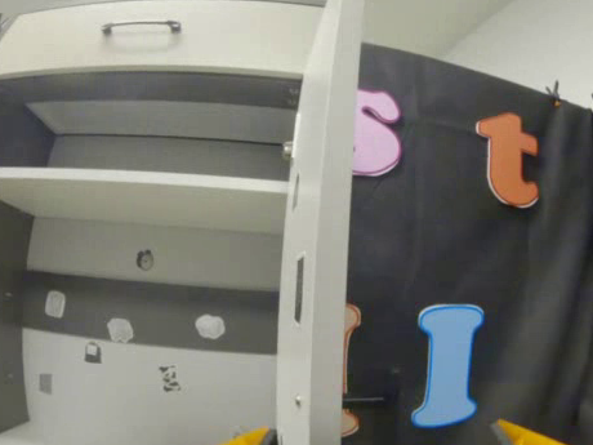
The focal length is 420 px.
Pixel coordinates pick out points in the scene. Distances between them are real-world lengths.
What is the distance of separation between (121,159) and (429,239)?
0.633 metres

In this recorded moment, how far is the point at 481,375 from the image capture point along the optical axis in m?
0.784

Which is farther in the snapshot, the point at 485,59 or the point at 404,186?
the point at 485,59

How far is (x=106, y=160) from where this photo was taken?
27.93 inches

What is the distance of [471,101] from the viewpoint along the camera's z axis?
919 mm

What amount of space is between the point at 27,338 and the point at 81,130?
44.0cm

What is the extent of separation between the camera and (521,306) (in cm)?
81.5

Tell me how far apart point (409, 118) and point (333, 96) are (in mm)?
746

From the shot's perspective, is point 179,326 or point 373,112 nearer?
point 179,326

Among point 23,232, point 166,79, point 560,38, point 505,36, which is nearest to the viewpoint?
point 166,79

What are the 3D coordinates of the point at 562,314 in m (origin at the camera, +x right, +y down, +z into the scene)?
(0.603, 0.232, 0.780)

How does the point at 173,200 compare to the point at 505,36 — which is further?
the point at 505,36

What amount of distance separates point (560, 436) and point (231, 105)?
1.084 metres

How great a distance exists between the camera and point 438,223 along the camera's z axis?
829 mm

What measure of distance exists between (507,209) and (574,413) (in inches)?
24.00

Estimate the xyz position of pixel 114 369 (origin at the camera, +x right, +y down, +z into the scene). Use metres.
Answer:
(-0.349, 0.290, 0.668)

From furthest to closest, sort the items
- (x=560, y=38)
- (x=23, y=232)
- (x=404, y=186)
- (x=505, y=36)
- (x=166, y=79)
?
(x=505, y=36) → (x=560, y=38) → (x=404, y=186) → (x=23, y=232) → (x=166, y=79)

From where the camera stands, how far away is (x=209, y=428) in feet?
2.160

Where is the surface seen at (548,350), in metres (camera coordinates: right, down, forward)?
(0.563, 0.325, 0.766)

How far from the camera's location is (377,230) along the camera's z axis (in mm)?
814

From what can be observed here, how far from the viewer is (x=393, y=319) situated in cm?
78.3

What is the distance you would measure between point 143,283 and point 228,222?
0.726 feet

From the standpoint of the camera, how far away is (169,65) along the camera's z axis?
46.8 centimetres
